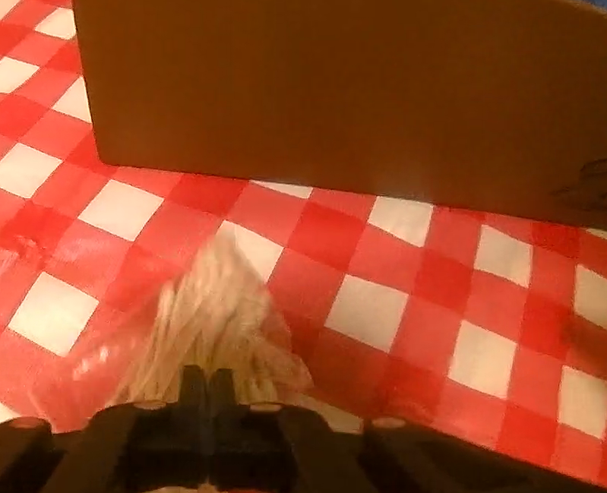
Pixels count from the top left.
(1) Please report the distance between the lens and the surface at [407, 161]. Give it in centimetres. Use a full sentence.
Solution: From the viewpoint of this photo, the surface at [407, 161] is 23.9 centimetres away.
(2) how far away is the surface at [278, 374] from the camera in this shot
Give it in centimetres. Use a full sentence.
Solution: The distance from the camera to the surface at [278, 374] is 18.9 centimetres.
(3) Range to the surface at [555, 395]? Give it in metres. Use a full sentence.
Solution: The surface at [555, 395] lies at roughly 0.218 metres from the camera.
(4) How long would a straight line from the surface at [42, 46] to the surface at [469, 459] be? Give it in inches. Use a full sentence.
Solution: The distance from the surface at [42, 46] to the surface at [469, 459] is 12.0 inches.
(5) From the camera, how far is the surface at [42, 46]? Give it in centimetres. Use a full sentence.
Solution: The surface at [42, 46] appears at a camera distance of 28.5 centimetres.
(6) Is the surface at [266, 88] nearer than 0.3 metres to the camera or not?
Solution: Yep.
